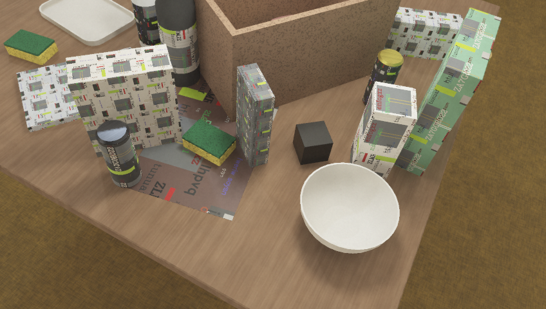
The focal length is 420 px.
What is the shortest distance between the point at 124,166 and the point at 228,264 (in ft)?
0.794

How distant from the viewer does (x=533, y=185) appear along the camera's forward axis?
1.678 m

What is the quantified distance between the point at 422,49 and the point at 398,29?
3.45 inches

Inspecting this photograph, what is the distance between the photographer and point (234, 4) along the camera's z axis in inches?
38.45

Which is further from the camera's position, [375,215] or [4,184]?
[4,184]

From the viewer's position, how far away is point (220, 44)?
0.782 m

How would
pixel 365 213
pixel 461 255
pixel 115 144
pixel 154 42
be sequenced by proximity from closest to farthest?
pixel 115 144 → pixel 365 213 → pixel 154 42 → pixel 461 255

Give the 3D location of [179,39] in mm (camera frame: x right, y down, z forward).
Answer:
(-186, -228, 837)

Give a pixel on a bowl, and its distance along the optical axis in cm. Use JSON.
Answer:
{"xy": [349, 207], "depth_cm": 78.1}

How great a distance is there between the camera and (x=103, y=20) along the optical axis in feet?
3.463

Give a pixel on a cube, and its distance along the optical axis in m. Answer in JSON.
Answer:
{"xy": [312, 142], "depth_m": 0.799}

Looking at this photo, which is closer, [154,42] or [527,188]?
[154,42]

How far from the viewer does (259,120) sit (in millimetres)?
718

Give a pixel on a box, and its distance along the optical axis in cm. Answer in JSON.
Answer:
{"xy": [450, 89], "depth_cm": 67.4}

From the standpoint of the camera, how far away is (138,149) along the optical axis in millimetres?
825

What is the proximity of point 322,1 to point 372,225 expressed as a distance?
62.3 centimetres

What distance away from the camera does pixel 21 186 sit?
1.490m

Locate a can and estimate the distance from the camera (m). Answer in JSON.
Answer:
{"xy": [119, 152], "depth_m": 0.689}

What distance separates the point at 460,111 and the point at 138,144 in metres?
0.583

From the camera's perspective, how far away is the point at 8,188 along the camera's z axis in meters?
1.480

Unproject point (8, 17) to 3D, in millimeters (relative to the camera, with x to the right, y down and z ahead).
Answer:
(-649, -338, 1038)
